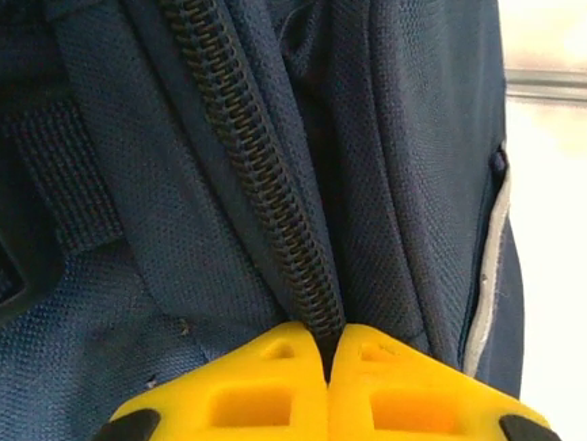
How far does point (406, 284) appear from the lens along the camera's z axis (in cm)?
9.4

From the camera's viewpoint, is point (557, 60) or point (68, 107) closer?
point (68, 107)

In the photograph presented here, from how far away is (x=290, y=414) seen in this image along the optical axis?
66mm

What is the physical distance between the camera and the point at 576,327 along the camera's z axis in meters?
0.616

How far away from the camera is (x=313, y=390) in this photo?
7.0 centimetres

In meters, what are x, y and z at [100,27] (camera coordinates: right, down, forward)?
(-0.026, -0.026, 0.071)

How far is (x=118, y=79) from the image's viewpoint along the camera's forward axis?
7.5 centimetres

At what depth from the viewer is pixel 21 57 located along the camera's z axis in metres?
0.078

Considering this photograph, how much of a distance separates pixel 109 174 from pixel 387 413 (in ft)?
0.179

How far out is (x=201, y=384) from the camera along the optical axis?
2.84 inches

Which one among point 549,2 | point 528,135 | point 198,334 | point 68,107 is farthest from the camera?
point 528,135

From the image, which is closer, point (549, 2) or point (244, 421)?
point (244, 421)

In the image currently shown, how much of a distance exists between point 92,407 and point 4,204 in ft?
0.158

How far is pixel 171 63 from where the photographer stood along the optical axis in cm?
7.3

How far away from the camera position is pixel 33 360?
0.099m

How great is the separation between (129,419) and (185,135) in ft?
0.128

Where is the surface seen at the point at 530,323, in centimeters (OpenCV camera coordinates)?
(29.0, 12.6, 63.8)

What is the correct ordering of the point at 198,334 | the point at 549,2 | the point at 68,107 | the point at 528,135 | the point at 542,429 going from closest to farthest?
the point at 542,429, the point at 68,107, the point at 198,334, the point at 549,2, the point at 528,135

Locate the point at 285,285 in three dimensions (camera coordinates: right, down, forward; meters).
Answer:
(-0.001, 0.011, 0.088)

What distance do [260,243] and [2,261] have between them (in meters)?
0.038

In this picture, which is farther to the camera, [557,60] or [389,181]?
[557,60]

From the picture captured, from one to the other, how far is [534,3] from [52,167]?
0.589 m
